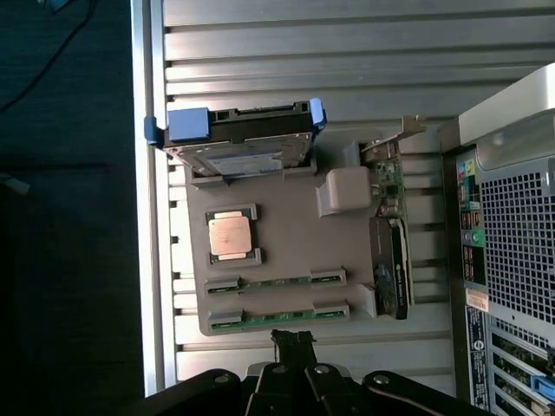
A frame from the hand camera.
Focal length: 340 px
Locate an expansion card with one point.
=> (x=390, y=235)
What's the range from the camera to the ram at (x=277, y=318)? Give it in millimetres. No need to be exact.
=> 353 millimeters
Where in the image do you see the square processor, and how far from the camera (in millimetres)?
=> (x=231, y=237), 357 millimeters
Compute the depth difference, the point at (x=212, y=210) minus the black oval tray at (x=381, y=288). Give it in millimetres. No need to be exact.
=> no black oval tray visible
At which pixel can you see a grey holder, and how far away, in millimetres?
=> (x=295, y=235), 370 millimeters
